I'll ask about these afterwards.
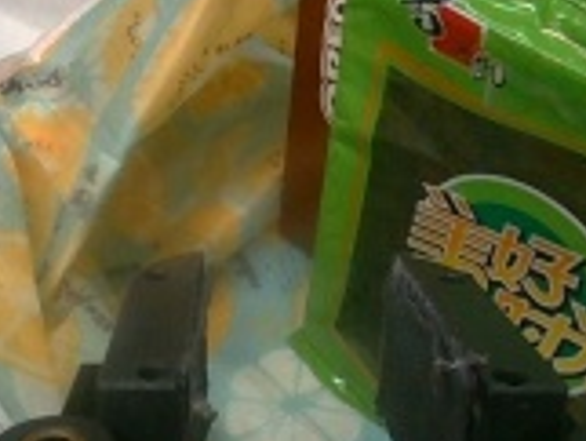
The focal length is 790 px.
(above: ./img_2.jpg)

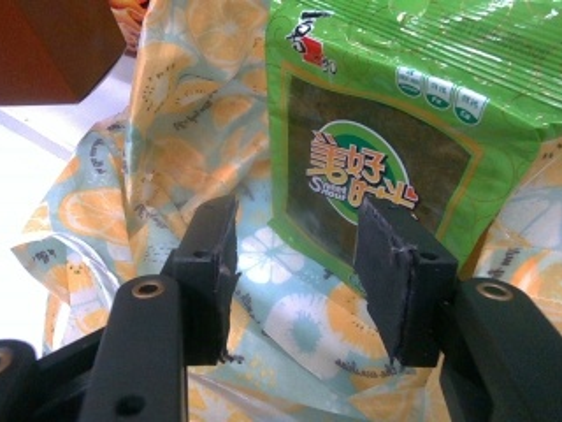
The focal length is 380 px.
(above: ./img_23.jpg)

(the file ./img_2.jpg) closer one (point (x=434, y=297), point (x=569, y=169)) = Point (x=434, y=297).
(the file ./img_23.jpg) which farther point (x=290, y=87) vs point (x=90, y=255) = Point (x=290, y=87).
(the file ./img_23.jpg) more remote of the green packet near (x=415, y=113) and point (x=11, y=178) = Point (x=11, y=178).
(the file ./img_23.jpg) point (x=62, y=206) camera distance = 0.158 m.
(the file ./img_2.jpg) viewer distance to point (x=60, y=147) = 0.199 m.
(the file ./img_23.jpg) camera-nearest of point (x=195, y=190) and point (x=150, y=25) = Point (x=150, y=25).
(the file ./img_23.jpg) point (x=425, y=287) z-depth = 0.076 m.
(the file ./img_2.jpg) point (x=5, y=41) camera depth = 0.346 m.
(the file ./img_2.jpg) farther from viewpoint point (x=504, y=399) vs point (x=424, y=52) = Point (x=424, y=52).
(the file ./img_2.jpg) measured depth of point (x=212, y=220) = 0.255 m.
